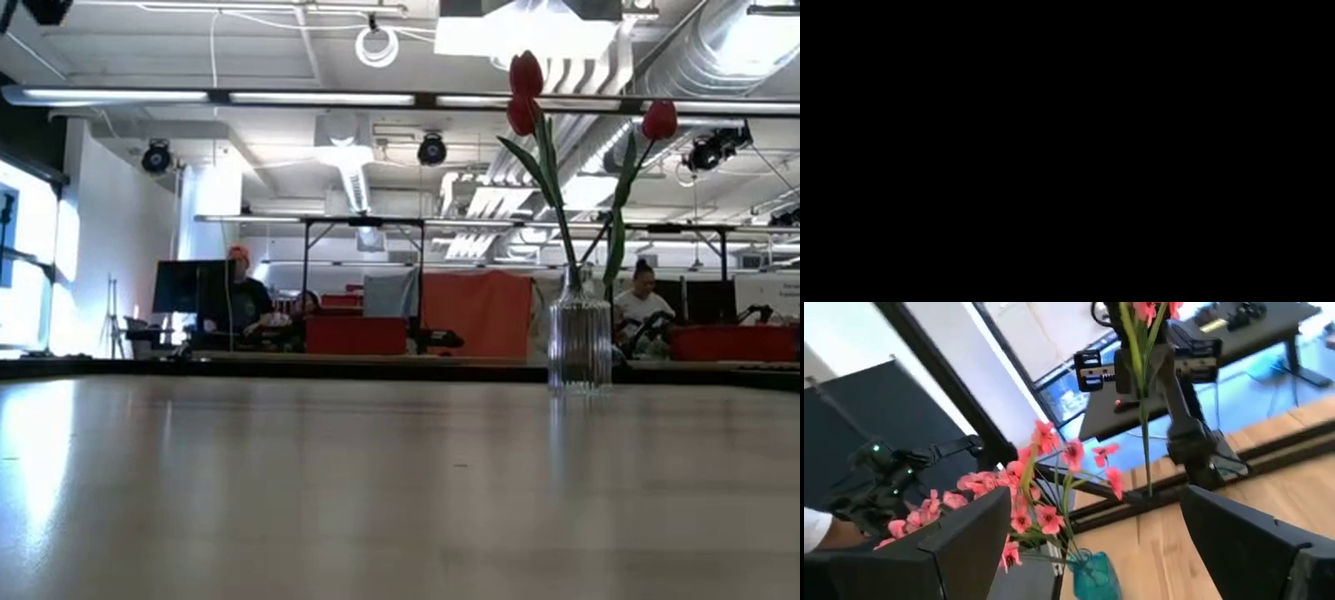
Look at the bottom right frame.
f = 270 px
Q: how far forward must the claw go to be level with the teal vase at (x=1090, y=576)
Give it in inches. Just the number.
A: 9.9
